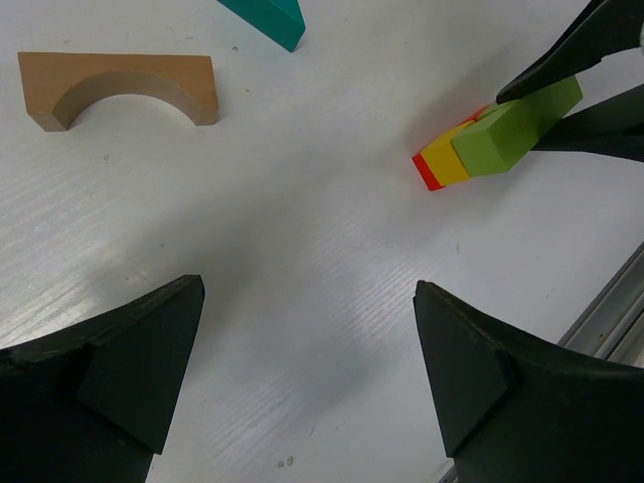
> Which side of the tan arch block located at 61,83, left or right from the camera's view, can a gripper come in from sideways with no risk of bumping the teal peaked block located at 278,19?
Left
> A tight bounding box around the tan arch block located at 61,83 must grow to also include the teal peaked block located at 278,19. Which side edge has to be pushed outward, the right or left one?
Right
> The green block located at 508,130 should sit in the middle of the final image. Adding canvas is not allowed, only trimming: which side, right or left?
Left
